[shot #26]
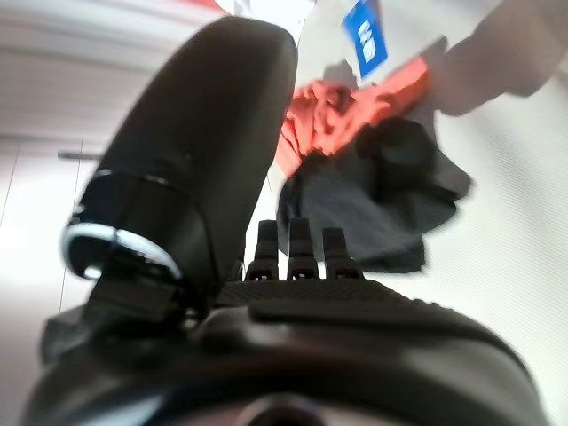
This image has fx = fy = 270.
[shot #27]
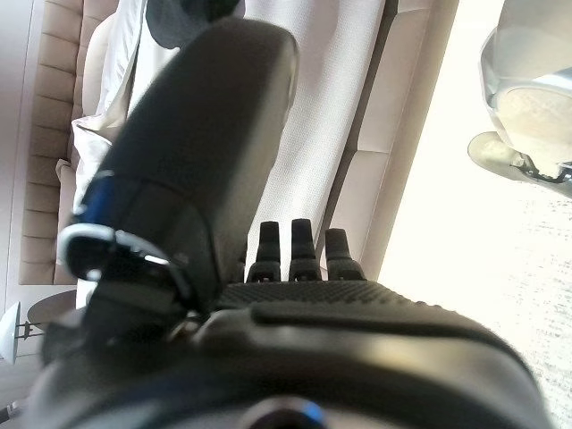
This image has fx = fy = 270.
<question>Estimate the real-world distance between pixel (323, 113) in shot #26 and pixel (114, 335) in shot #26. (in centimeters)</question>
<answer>35</answer>
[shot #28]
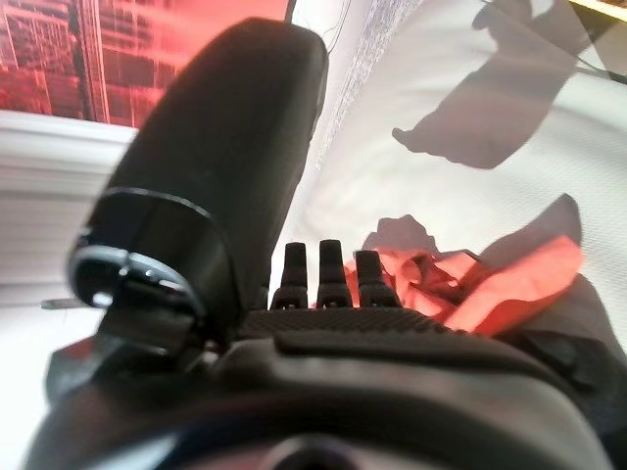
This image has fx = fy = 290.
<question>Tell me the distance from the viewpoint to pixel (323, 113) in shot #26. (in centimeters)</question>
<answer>35</answer>
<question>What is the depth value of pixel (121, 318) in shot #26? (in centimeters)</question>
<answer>5</answer>
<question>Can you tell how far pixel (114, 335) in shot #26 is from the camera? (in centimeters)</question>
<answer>5</answer>
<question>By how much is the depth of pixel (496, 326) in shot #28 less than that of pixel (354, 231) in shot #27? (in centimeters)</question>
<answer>28</answer>
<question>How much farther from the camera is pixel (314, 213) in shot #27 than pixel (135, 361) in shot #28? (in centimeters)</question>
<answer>42</answer>
